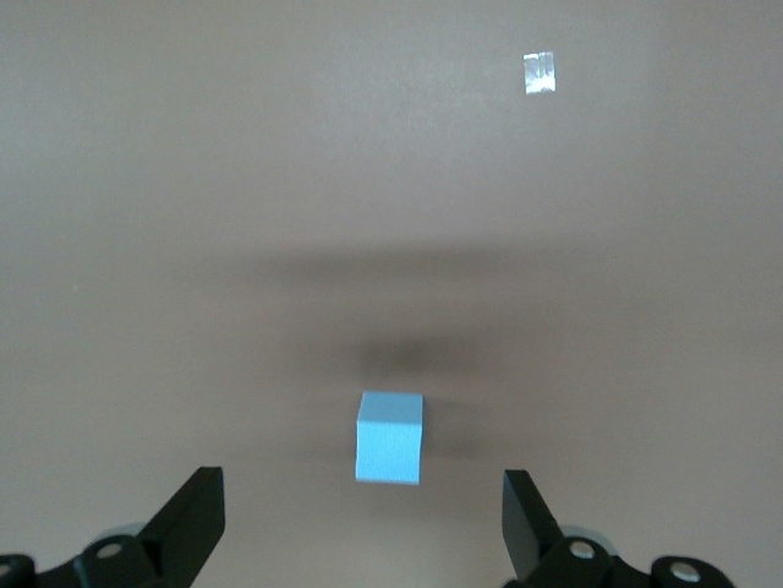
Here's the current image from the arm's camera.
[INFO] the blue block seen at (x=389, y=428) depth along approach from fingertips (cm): 25
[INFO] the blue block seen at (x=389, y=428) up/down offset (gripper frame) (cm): down: 7
